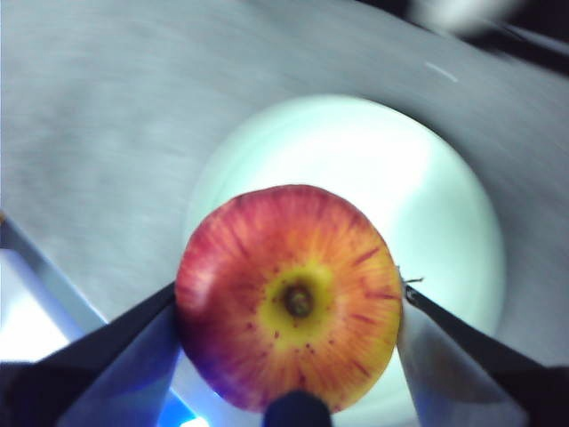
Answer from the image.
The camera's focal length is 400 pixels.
1. What's the z-distance of the green plate at 444,197 from the camera? Don't guess: give 'missing' if it isn't shown.
about 259 mm
2. How far away from the viewer does the surface at 427,118 sit?
about 273 mm
3. Locate the table with one point. Don't guess: give 'missing' if it isn't shown.
99,116
